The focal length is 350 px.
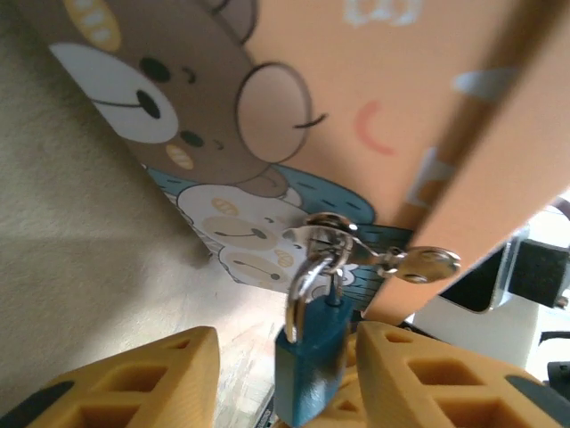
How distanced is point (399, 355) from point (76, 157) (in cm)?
7.6

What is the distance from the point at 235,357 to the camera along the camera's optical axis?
0.227 meters

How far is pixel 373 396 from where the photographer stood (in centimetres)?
7.0

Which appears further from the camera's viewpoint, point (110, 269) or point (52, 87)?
point (110, 269)

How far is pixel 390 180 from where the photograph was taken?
55 millimetres

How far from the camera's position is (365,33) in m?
0.038

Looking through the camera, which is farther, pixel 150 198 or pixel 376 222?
pixel 150 198

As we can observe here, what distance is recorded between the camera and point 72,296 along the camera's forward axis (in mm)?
77

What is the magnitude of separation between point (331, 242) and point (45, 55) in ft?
0.200

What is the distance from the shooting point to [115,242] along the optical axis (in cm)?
8.6

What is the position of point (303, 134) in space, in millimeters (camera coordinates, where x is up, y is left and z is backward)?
(12, -3, -52)

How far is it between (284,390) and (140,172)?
0.214ft

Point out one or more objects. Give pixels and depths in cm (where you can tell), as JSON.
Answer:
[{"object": "printed box", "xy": [374, 80], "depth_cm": 4.2}, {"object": "key ring", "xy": [328, 234]}, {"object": "tan table", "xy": [71, 241], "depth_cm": 7.3}, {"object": "padlock", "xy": [312, 357], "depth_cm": 7.7}]

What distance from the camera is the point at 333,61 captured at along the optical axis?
41 millimetres

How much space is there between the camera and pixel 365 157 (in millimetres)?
52

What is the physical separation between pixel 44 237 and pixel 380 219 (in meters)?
0.064

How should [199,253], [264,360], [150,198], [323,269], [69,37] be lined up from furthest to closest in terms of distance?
1. [264,360]
2. [199,253]
3. [150,198]
4. [323,269]
5. [69,37]

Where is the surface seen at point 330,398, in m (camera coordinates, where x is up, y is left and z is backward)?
(-0.049, -0.013, -0.091)
